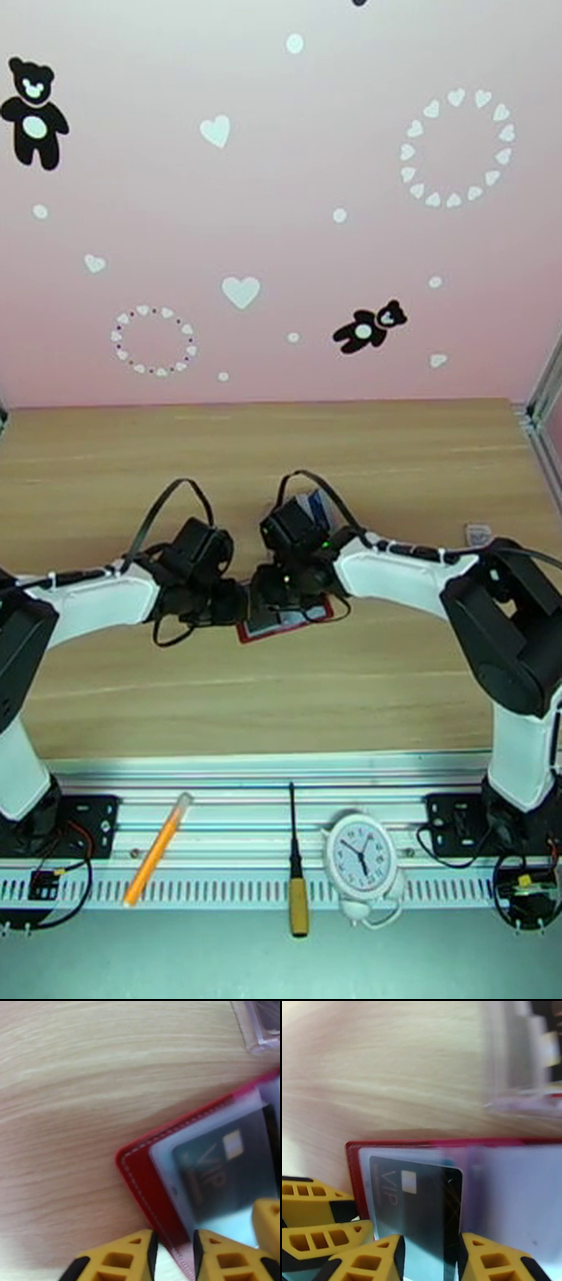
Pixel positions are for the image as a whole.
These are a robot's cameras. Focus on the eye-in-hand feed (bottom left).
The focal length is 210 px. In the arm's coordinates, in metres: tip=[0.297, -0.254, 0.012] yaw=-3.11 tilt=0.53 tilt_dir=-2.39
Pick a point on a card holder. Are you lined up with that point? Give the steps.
Card holder: pixel (137, 1166)
Going straight down, the gripper lands at: (175, 1234)
Offset right in the picture ≈ -0.016 m
Offset up in the picture ≈ 0.037 m
Picture right, in the arm's axes = (cos(yaw), sin(yaw)) = (cos(-3.11), sin(-3.11)) = (-1.000, -0.032)
Picture up, in the arm's axes = (-sin(yaw), cos(yaw)) = (0.032, -1.000)
Move = offset right * picture right + offset up * picture up = -0.016 * (-1.000, -0.032) + 0.037 * (0.032, -1.000) = (0.017, -0.036) m
Target = tip + move = (0.297, -0.254) + (0.017, -0.036) = (0.314, -0.290) m
Length of the move = sqrt(0.017^2 + (-0.036)^2) = 0.040 m
Lined up (within 0.02 m)? 0.040 >= 0.02, so no
